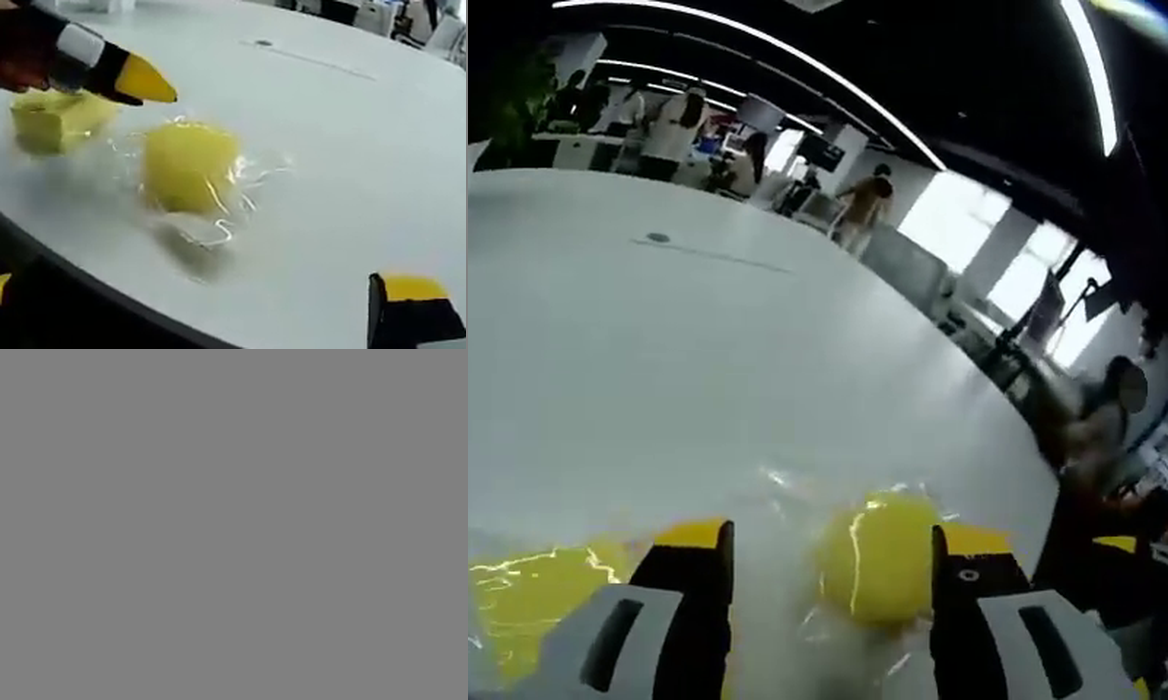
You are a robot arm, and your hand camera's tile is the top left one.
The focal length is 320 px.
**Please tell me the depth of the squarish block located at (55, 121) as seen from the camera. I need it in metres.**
Approximately 0.282 metres.

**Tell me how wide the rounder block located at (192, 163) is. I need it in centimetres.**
Approximately 7.4 centimetres.

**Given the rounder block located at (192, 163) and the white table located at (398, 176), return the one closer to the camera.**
The rounder block.

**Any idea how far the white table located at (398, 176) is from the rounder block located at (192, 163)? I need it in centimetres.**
Approximately 23.9 centimetres.

